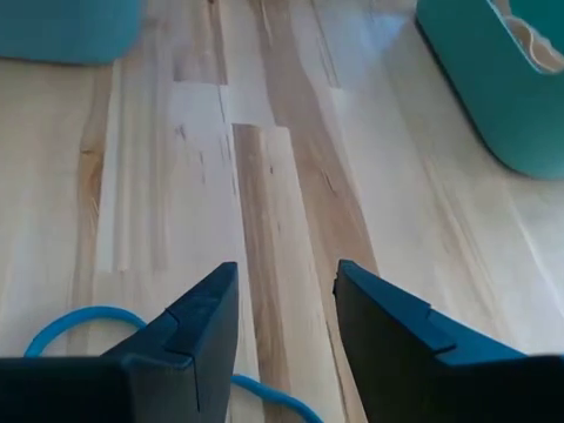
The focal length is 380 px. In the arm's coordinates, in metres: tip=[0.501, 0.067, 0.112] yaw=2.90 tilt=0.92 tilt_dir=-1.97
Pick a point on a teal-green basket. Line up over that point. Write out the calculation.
Teal-green basket: pixel (548, 116)
Going straight down, the gripper lands at: (234, 354)
Offset right in the image ≈ 0.214 m
Offset up in the image ≈ 0.159 m
Image right, in the arm's axes = (cos(yaw), sin(yaw)) = (cos(2.90), sin(2.90)) = (-0.971, 0.239)
Image up, in the arm's axes = (-sin(yaw), cos(yaw)) = (-0.239, -0.971)
Move = offset right × image right + offset up × image up = 0.214 × (-0.971, 0.239) + 0.159 × (-0.239, -0.971) = (-0.246, -0.103) m
Target = tip + move = (0.501, 0.067) + (-0.246, -0.103) = (0.255, -0.036) m
Distance to move = √((-0.246)² + (-0.103)²) = 0.267 m
Lined up before moving (within 0.02 m)? 0.267 ≥ 0.02, so no
